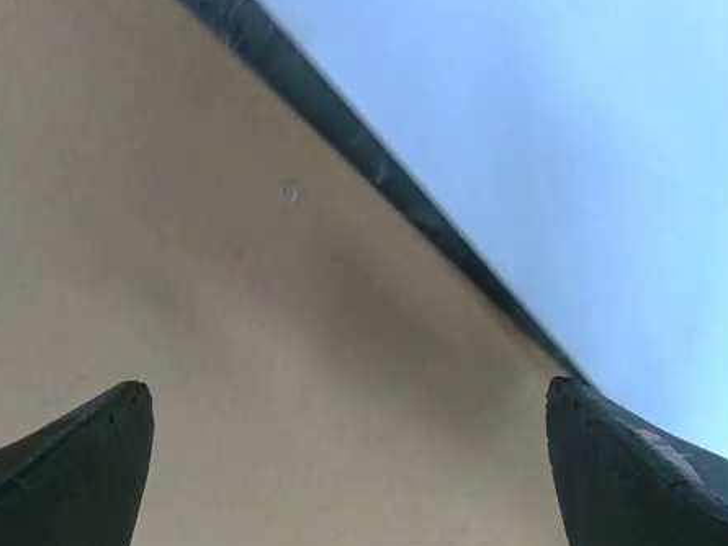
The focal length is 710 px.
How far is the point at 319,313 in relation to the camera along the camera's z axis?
0.542ft

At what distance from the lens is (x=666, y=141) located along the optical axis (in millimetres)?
141

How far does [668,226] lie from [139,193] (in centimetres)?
11.5

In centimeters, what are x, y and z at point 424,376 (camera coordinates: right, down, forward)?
(1.4, 2.5, 16.8)

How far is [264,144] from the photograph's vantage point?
0.151m

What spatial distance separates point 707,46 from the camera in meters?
0.134

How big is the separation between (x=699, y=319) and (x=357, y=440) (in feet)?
0.278

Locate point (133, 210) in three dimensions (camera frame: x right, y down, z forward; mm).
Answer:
(-53, -14, 162)

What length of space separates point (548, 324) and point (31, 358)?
132 millimetres

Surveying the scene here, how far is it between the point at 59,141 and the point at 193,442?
0.272 feet

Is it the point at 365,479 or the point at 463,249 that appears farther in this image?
the point at 365,479

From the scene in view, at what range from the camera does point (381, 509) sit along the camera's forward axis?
0.186 metres

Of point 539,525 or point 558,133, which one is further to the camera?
point 539,525

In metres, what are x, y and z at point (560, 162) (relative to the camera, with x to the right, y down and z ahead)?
(0.040, -0.022, 0.146)

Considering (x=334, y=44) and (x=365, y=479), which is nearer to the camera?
(x=334, y=44)

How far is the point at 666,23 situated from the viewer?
13.3 centimetres

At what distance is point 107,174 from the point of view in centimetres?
15.9

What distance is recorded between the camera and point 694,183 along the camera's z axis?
0.471ft

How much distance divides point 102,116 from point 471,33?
0.080 metres

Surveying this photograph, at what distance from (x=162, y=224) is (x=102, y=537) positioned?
7.2cm

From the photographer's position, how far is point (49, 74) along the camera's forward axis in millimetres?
152
